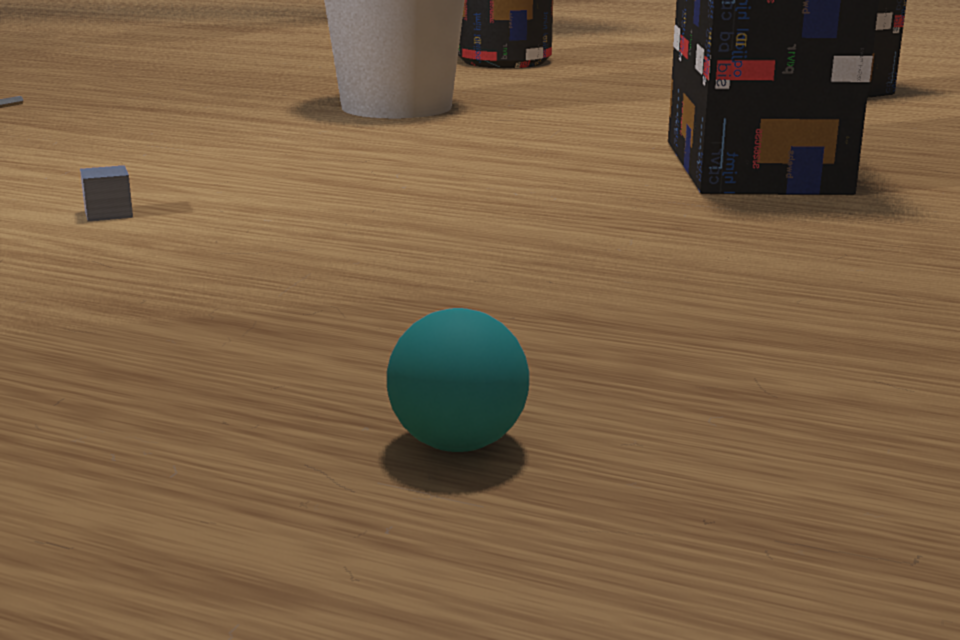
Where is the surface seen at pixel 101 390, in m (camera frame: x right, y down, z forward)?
(-0.097, 0.018, 0.305)

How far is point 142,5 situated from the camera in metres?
1.137

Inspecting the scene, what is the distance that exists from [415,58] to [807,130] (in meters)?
0.226

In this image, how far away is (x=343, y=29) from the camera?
2.046 feet

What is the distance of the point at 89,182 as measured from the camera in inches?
17.49

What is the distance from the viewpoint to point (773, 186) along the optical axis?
48.9 centimetres

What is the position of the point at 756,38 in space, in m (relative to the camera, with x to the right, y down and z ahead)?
(0.108, -0.110, 0.468)

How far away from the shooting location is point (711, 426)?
0.943 ft

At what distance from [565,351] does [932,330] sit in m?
0.110

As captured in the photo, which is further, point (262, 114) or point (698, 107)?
point (262, 114)

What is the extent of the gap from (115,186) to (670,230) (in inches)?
8.20

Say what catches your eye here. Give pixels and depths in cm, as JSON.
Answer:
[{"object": "ball", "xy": [457, 379], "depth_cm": 25.6}]

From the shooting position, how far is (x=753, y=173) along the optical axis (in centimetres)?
48.7

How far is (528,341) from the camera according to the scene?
0.338 metres

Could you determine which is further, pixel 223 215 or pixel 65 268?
pixel 223 215

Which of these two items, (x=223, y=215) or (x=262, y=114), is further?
(x=262, y=114)

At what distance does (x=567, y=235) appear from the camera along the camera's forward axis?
436mm

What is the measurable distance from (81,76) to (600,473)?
59.5 centimetres
